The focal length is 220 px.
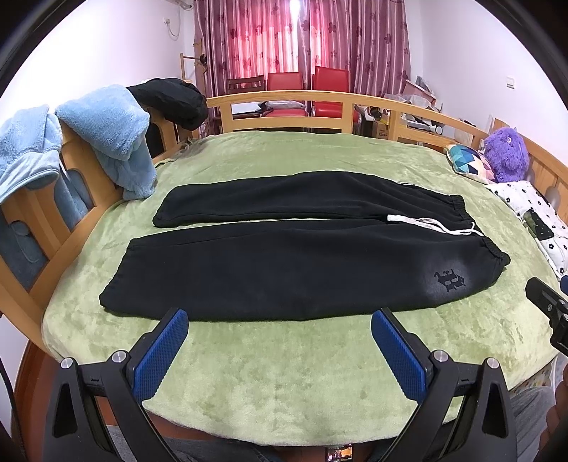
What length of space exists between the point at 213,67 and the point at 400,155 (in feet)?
7.247

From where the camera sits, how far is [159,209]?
1.758 ft

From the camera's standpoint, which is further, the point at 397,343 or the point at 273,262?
the point at 273,262

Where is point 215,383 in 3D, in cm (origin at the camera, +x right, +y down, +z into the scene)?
(-9.1, 20.1, 23.1)

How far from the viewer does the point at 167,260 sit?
40.5 cm

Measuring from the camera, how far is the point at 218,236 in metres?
0.461

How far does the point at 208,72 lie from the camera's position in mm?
1938

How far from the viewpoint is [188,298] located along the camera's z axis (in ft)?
1.102

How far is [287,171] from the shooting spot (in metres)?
0.741

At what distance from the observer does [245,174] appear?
742 millimetres

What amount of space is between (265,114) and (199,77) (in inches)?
47.64

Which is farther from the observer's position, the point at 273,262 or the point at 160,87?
the point at 160,87

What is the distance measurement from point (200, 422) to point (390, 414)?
0.247m

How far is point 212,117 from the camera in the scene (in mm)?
2076

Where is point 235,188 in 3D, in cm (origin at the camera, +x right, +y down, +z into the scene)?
(-13.6, -12.2, 60.9)

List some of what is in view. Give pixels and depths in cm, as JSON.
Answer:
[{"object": "wooden bed rail", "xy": [284, 97], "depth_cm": 99.9}, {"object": "black sweatpants", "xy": [284, 270], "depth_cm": 38.5}, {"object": "green plush blanket", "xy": [284, 384], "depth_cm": 23.3}]

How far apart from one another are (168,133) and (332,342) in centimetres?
111.6

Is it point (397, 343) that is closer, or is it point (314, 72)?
point (397, 343)
